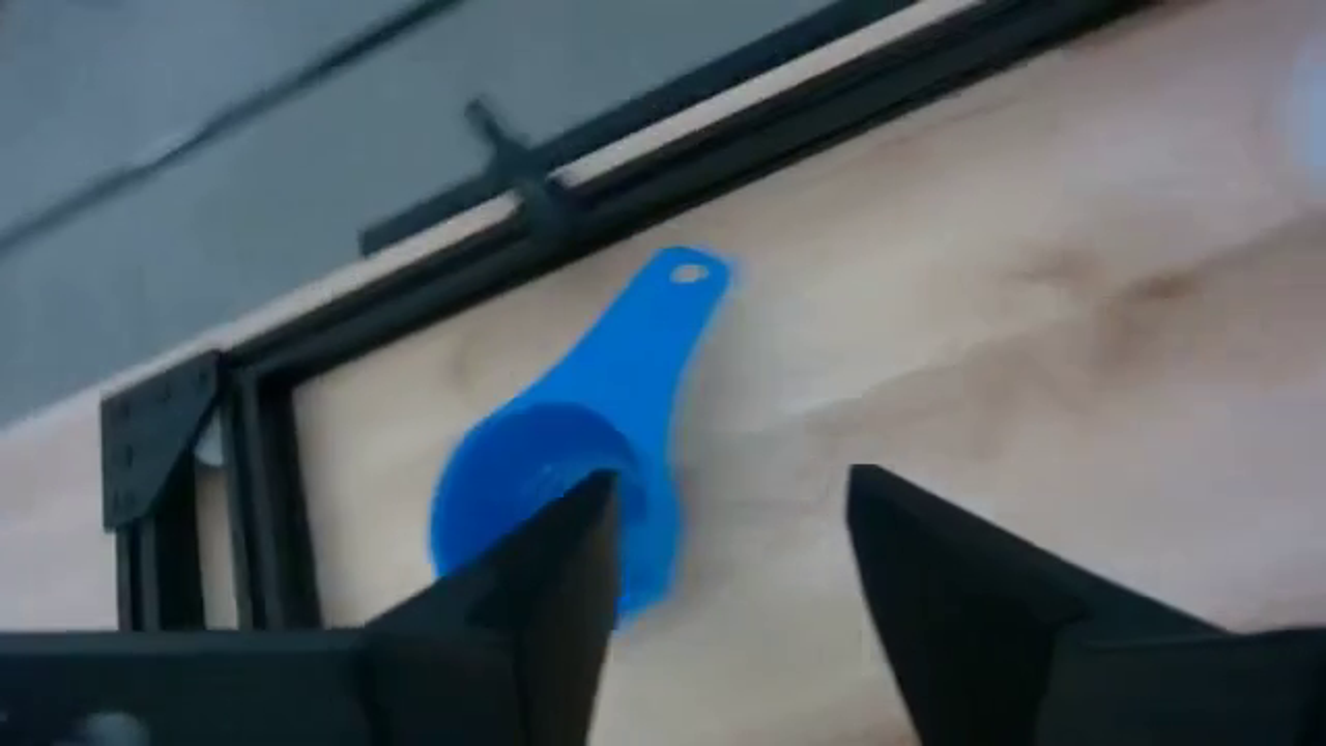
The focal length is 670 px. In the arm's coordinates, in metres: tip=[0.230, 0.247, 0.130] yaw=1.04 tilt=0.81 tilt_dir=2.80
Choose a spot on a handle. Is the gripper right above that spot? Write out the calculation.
Handle: pixel (618, 371)
Spot straight below the gripper: (774, 597)
Gap right in the image ≈ -0.040 m
Gap up in the image ≈ 0.061 m
Image right, in the arm's axes = (cos(yaw), sin(yaw)) = (cos(1.04), sin(1.04)) = (0.506, 0.862)
Image up, in the arm's axes = (-sin(yaw), cos(yaw)) = (-0.862, 0.506)
Move = gap right × image right + gap up × image up = -0.040 × (0.506, 0.862) + 0.061 × (-0.862, 0.506) = (-0.073, -0.004) m
Goal = tip + move = (0.230, 0.247) + (-0.073, -0.004) = (0.157, 0.243) m
Distance to move = √((-0.073)² + (-0.004)²) = 0.073 m
Lined up (within 0.02 m)? 0.073 ≥ 0.02, so no
